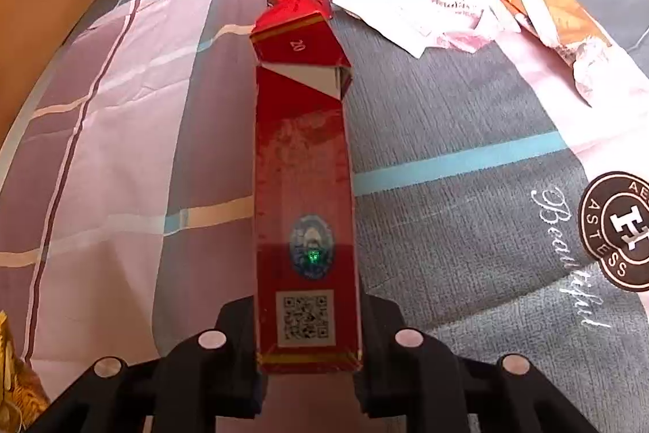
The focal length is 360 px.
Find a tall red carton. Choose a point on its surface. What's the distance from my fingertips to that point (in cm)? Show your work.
Where the fingertips would meet: at (316, 280), depth ≈ 12.9 cm
Tall red carton: at (303, 199), depth ≈ 8.1 cm
Forward = object depth - fingertip depth = 8.1 - 12.9 = -4.8 cm
Right of the fingertips ≈ -0.3 cm
Down from the fingertips ≈ -3.3 cm
Distance = √(forward² + right² + down²) = √((-4.8)² + (-0.3)² + (-3.3)²) = 5.8 cm
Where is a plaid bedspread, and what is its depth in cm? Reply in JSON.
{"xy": [489, 167], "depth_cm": 19.7}
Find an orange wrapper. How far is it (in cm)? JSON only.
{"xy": [542, 0], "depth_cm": 22.3}
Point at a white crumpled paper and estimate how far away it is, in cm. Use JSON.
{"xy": [419, 8], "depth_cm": 23.3}
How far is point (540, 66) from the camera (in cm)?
22.7
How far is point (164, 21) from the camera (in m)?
0.417
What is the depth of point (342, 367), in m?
0.070
